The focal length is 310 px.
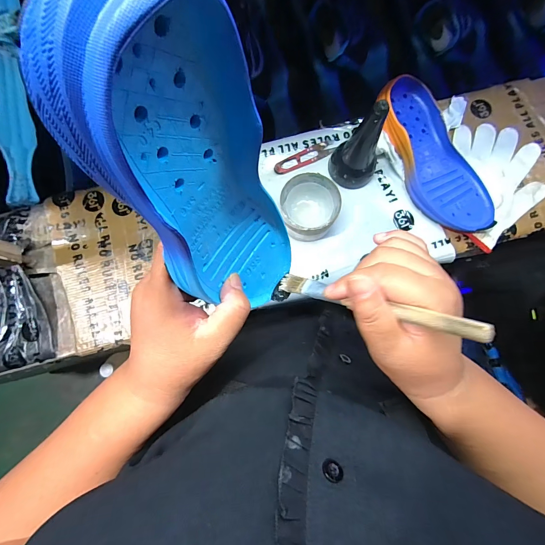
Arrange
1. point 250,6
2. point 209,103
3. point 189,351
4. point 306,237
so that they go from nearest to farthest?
point 209,103
point 189,351
point 306,237
point 250,6

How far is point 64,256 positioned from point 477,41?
2.650 feet

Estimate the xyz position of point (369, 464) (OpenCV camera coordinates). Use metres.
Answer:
(0.057, 0.113, 0.184)

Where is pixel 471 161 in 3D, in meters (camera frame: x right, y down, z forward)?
(0.313, -0.174, 0.482)

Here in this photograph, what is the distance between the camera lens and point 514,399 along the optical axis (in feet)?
0.806

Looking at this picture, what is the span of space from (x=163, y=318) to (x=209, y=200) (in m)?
0.085

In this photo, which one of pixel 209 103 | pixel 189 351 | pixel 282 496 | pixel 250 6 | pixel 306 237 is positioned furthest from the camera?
pixel 250 6

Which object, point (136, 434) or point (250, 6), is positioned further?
point (250, 6)

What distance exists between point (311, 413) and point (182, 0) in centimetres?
21.0

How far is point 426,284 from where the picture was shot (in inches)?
7.74

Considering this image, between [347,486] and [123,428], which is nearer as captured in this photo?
[347,486]

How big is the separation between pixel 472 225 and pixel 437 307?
0.319 metres

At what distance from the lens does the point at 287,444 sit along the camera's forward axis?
0.180 metres

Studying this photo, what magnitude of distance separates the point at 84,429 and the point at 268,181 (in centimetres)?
38.2

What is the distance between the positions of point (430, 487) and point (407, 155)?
40.7 centimetres

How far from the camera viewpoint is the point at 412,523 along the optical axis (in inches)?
6.35

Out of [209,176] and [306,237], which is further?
[306,237]

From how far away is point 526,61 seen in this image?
23.00 inches

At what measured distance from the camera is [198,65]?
12.3 centimetres

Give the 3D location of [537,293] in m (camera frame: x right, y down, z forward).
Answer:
(0.483, 0.038, 0.564)

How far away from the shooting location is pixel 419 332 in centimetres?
19.9

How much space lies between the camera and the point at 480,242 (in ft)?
1.505

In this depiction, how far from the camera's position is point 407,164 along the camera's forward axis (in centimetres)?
44.7
